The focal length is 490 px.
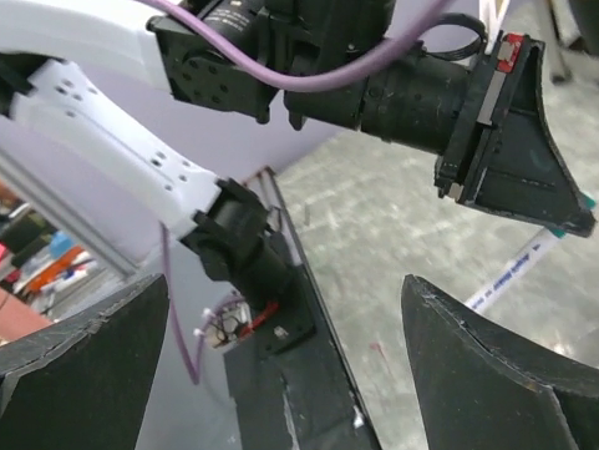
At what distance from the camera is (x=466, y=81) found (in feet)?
0.907

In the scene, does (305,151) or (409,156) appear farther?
(305,151)

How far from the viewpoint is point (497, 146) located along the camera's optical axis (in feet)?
0.927

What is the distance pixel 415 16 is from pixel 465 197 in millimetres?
554

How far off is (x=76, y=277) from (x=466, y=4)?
856 millimetres

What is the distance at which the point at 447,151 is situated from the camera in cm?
27.8

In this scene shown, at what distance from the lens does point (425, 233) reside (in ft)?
1.716

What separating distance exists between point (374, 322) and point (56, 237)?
86.2cm

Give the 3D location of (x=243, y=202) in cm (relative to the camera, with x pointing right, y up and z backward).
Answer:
(-5.9, 2.3, -51.3)

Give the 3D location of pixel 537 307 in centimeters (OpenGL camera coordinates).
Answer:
(19.3, -6.7, -39.4)

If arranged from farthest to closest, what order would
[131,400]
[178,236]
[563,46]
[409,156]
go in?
1. [409,156]
2. [563,46]
3. [178,236]
4. [131,400]

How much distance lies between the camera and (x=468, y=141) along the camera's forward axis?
276 mm

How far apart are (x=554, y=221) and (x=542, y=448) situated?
0.271 m

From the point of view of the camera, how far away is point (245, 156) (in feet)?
2.683

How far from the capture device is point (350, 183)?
66.9 centimetres

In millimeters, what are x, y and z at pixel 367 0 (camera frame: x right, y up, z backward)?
(34, 113, -245)

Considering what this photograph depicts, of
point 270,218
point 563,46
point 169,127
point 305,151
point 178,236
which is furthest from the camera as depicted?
point 305,151

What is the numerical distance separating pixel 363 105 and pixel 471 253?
240 mm

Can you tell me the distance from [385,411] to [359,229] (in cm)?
23.6

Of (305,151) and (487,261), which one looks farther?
(305,151)

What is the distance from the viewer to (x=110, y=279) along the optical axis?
0.875 meters

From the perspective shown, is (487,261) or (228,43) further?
(487,261)

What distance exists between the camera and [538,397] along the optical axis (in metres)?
0.063
